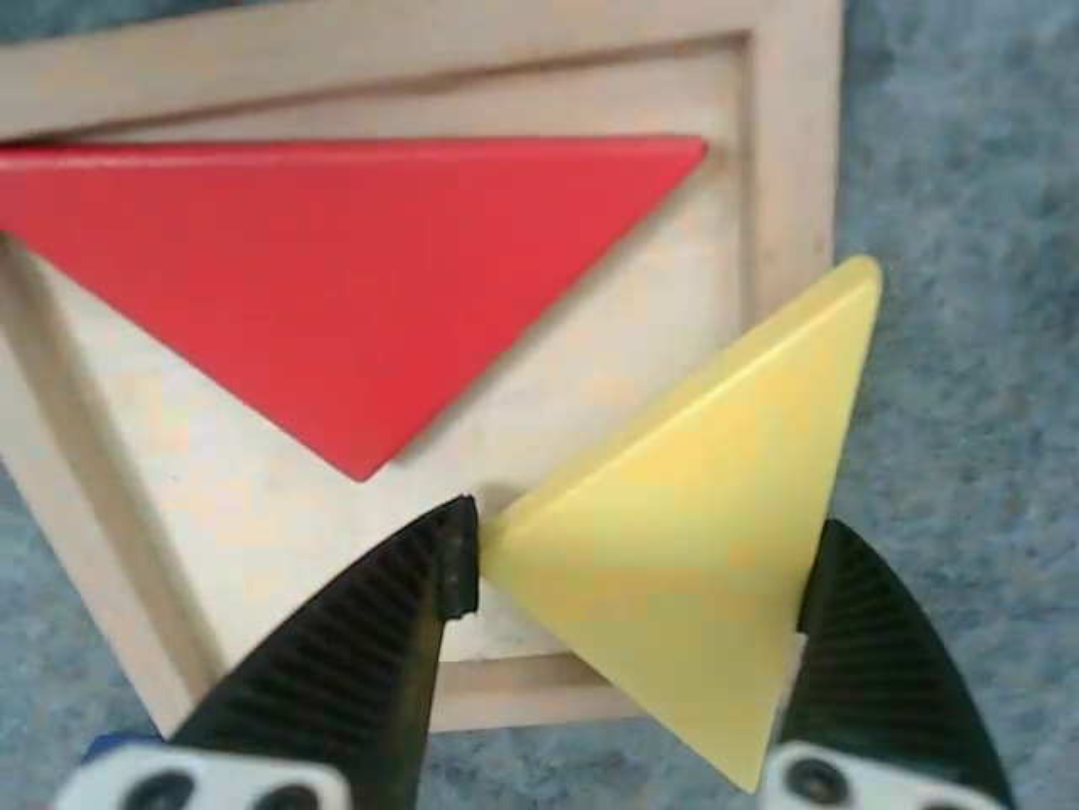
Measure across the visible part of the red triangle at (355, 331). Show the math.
Physical size ≈ 5.5 cm
Endpoints: (352, 142), (358, 480)
Size in pixels = √((358 - 352)² + (480 - 142)²) = 338 px
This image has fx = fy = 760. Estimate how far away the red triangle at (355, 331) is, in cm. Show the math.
Depth = focal length · physical size / size in pixels = 760 · 5.5 / 338 = 12.4 cm
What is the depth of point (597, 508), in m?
0.111
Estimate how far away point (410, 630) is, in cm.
9.8
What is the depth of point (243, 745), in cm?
8.0
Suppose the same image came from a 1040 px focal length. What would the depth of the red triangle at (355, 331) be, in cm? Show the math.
Depth = focal length · physical size / size in pixels = 1040 · 5.5 / 338 = 16.9 cm
